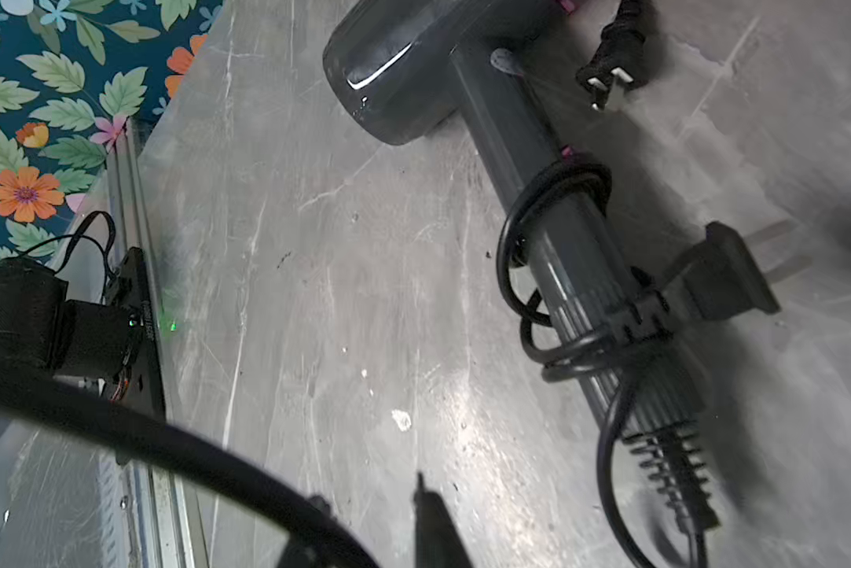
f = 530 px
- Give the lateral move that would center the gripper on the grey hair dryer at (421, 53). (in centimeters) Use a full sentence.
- Compared with the fingertips, the grey hair dryer at (421, 53) sits off to the side by 2.7 centimeters to the right.
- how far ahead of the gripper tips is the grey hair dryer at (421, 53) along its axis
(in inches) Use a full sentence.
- The remaining forward travel before the fingers are even with the grey hair dryer at (421, 53) is 7.6 inches.
